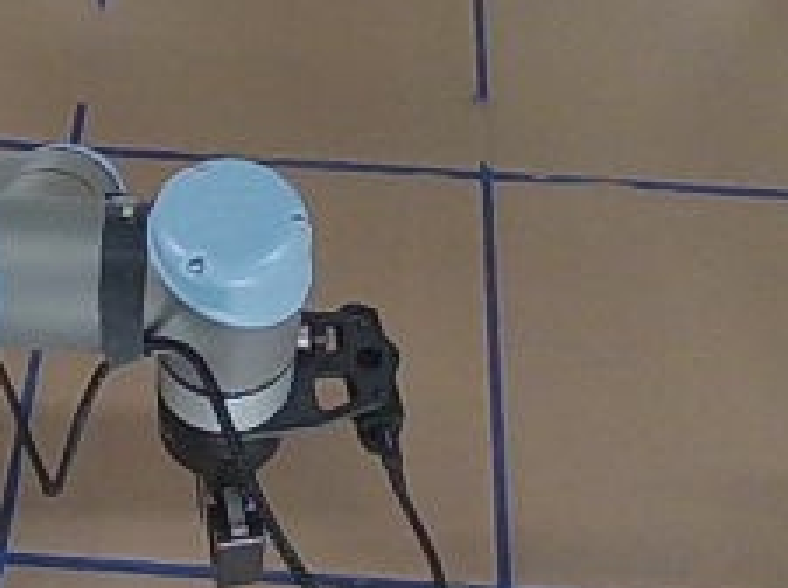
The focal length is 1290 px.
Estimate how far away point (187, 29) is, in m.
1.347
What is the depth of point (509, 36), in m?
1.348
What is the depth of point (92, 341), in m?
0.612
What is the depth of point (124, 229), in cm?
60.8
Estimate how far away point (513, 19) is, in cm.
135.9
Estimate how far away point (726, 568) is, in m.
1.023
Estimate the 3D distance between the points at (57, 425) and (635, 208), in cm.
57.2
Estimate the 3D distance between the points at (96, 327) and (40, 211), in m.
0.061
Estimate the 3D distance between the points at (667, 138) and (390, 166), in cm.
27.5
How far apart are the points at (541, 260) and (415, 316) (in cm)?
13.4
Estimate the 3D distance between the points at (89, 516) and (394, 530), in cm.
24.6
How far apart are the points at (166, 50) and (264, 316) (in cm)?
77.3
